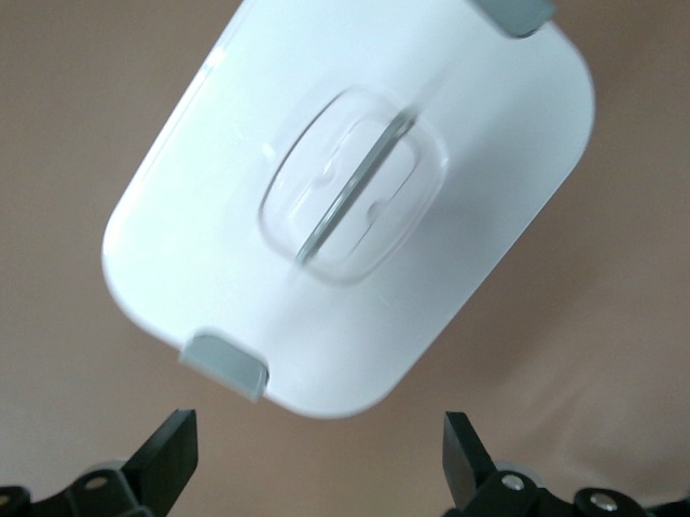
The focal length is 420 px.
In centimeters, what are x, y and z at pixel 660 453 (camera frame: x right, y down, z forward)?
(41.5, 25.4, 55.2)

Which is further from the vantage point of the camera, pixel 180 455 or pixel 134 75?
pixel 134 75

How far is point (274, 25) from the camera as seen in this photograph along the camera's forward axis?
0.243 meters

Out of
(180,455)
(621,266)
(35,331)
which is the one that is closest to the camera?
(180,455)

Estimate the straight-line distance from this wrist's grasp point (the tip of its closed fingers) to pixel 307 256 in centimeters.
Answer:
14.9

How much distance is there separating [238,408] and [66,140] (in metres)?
0.319

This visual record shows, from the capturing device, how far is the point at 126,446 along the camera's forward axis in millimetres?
468

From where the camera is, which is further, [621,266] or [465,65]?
[621,266]

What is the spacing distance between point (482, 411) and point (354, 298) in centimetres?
29.2

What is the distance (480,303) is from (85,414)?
448mm

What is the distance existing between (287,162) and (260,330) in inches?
4.82

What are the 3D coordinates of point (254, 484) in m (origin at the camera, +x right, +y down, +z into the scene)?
(-0.112, 0.266, 0.500)

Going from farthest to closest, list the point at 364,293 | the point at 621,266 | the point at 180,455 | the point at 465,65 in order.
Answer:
the point at 621,266 → the point at 364,293 → the point at 465,65 → the point at 180,455

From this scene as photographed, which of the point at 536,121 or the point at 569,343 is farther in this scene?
the point at 569,343

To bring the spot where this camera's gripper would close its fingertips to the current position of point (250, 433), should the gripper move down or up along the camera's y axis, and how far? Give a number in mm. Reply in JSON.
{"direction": "down", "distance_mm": 134}

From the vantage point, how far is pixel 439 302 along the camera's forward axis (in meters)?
0.324

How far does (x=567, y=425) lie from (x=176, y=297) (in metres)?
0.494

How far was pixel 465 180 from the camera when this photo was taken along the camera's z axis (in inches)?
11.71

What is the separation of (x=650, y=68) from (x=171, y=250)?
0.467m

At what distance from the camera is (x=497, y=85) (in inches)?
10.97

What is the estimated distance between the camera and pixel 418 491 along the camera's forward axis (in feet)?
1.732

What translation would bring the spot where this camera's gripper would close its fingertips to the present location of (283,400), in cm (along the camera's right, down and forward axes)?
(-4.0, 4.3, 15.7)

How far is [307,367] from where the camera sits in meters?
0.320

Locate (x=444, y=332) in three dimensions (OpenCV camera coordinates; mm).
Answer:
(108, 77, 467)

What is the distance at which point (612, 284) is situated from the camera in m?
0.471

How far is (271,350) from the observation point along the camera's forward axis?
0.312 m

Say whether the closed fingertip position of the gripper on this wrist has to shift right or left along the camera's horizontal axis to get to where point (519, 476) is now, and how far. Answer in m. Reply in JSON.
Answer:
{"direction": "right", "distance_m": 0.054}
